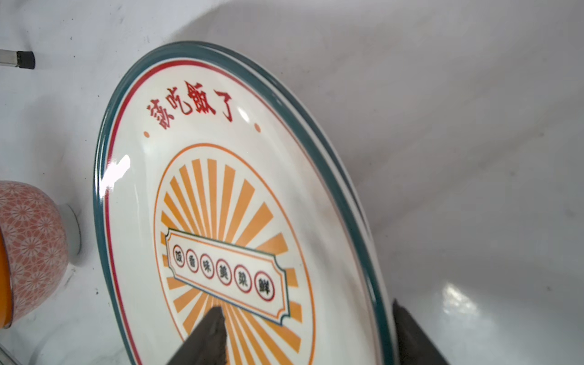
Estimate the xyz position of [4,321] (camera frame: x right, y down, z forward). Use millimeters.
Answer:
(-213, 96, 249)

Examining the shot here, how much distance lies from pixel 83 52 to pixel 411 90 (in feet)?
0.826

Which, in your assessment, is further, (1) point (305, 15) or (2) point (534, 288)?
(1) point (305, 15)

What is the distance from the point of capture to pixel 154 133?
6.45 inches

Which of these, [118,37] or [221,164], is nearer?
[221,164]

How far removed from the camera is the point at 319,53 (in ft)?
0.396

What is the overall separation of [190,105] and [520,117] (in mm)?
126

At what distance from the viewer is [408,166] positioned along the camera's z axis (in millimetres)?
110

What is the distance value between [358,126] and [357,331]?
6.8 centimetres

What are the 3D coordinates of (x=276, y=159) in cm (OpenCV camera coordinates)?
(-0.5, -0.9, 11.7)

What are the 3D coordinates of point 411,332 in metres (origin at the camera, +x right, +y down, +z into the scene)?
(0.031, 0.036, 0.082)

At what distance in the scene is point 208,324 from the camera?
8.9 centimetres

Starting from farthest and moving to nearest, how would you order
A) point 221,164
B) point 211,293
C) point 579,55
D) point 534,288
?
point 211,293
point 221,164
point 534,288
point 579,55

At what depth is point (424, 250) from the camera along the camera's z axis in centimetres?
11.4

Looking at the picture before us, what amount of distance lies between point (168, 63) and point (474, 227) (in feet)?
0.447

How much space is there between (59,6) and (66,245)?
0.621 ft

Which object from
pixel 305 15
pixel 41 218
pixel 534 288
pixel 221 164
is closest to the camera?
pixel 534 288

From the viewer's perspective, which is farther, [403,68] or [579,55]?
[403,68]

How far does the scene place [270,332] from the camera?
145mm

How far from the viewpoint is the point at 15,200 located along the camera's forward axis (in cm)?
25.0

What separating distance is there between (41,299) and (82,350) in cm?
11.1

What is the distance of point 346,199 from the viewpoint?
0.299 feet

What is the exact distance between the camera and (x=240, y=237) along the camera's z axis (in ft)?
0.480
